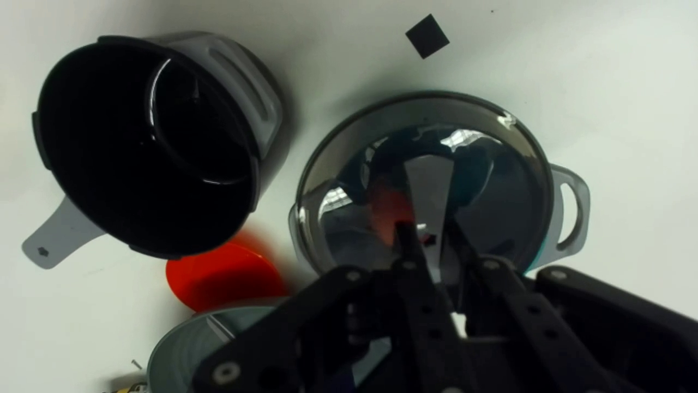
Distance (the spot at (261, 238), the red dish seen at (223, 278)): 46 mm
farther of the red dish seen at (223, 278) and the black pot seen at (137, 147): The red dish
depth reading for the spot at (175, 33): 255 mm
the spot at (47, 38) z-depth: 264 mm
